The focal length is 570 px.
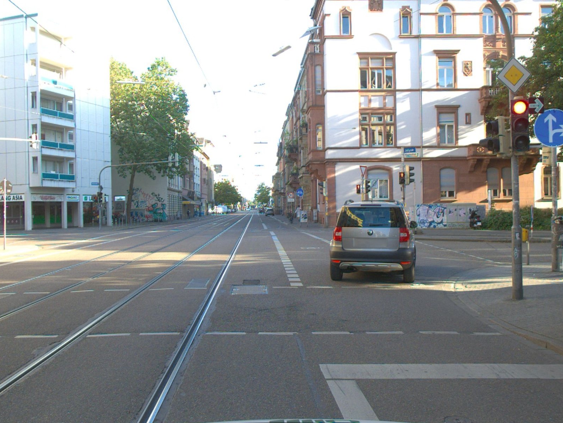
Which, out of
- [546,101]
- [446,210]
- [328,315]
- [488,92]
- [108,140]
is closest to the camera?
[328,315]

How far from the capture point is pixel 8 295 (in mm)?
10587

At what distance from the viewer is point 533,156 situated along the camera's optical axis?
136ft

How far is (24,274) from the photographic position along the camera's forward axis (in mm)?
14378

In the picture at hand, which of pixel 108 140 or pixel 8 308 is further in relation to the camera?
pixel 108 140

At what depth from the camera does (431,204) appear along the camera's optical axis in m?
38.0

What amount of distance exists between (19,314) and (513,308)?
24.9 feet

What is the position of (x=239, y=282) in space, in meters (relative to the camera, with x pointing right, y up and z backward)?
(-0.88, -1.40, -11.83)

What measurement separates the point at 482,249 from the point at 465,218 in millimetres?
18563

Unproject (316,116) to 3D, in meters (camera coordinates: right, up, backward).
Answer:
(2.68, 6.97, -43.67)

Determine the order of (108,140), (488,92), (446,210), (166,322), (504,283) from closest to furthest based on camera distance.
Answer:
(166,322) < (504,283) < (446,210) < (488,92) < (108,140)

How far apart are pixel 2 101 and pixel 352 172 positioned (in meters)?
32.8

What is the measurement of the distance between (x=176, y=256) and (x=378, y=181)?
69.0ft

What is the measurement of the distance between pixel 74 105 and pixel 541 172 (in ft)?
138

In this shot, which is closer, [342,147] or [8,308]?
[8,308]

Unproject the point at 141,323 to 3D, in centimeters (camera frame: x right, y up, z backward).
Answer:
(-190, -144, -774)

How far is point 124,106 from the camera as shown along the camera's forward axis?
2559 inches

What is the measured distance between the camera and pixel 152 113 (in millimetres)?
67124

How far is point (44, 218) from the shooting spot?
5874 cm

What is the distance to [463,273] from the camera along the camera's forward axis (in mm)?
13547

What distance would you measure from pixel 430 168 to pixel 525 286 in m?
32.9

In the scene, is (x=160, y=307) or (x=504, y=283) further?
(x=504, y=283)

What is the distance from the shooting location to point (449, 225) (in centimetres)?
3799
